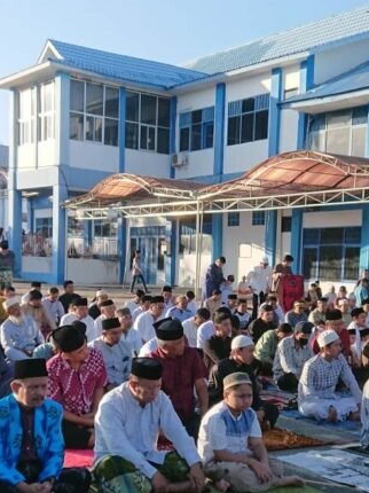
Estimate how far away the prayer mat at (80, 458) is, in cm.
645.3
